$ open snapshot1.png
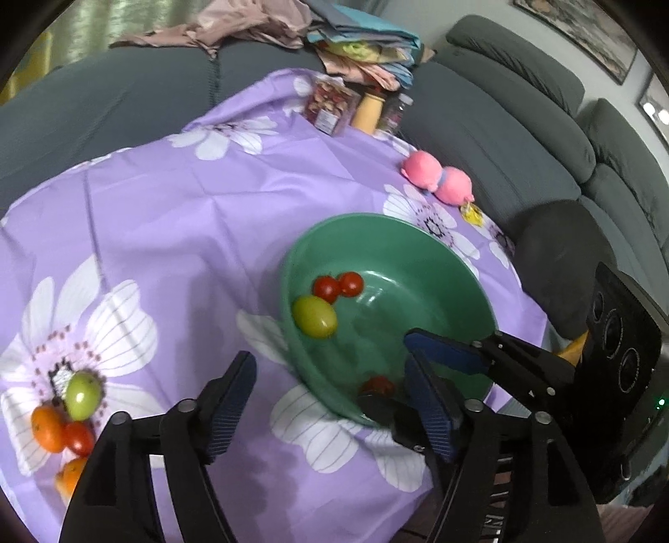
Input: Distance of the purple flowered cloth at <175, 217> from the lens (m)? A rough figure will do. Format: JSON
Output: {"answer_m": 0.25}
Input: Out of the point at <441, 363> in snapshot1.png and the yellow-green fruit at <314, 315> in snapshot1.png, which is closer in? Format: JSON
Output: {"answer": "point at <441, 363> in snapshot1.png"}
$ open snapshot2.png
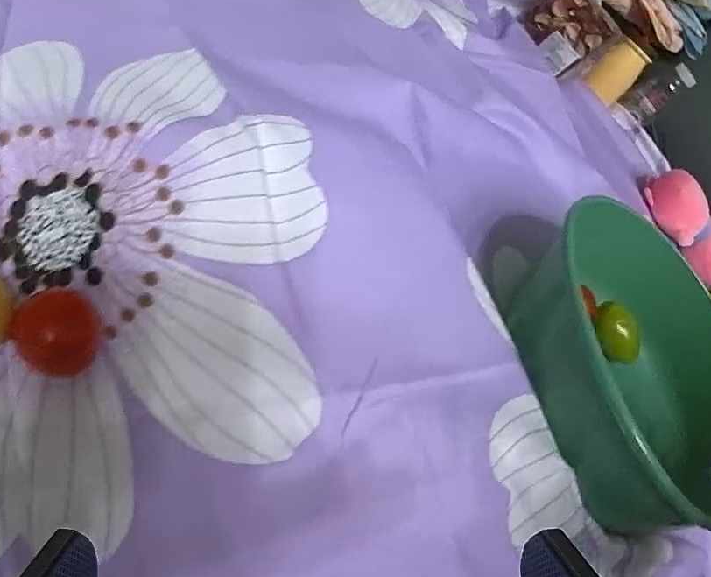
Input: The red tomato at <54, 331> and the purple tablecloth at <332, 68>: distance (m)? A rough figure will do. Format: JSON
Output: {"answer_m": 0.27}
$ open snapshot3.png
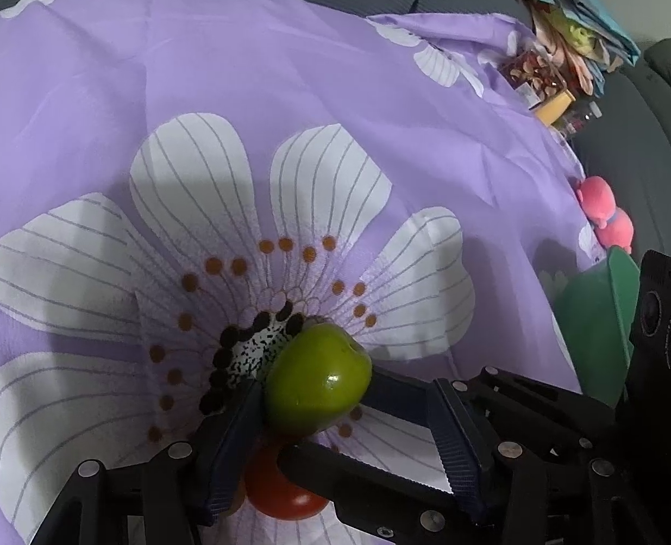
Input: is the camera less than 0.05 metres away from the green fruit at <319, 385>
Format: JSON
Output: {"answer": false}
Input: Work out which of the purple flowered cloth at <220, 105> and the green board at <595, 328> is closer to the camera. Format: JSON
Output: {"answer": "purple flowered cloth"}
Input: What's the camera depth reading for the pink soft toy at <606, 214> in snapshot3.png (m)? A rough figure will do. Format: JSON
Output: {"answer_m": 0.49}
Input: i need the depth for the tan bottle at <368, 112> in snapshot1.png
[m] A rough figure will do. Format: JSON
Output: {"answer_m": 0.58}
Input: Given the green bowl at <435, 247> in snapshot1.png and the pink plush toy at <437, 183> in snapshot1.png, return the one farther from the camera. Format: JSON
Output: {"answer": "pink plush toy"}
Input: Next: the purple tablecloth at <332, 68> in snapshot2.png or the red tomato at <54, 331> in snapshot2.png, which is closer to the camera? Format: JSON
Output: {"answer": "red tomato"}
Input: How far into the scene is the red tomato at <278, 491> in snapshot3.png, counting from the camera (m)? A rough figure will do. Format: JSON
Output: {"answer_m": 0.10}
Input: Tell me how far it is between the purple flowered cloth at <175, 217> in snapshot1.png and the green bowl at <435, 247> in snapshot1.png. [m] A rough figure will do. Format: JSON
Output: {"answer_m": 0.30}
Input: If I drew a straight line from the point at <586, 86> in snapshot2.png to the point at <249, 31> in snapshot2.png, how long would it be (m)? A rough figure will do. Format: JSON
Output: {"answer_m": 0.59}
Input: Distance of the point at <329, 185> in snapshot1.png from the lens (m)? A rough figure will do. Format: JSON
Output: {"answer_m": 0.36}
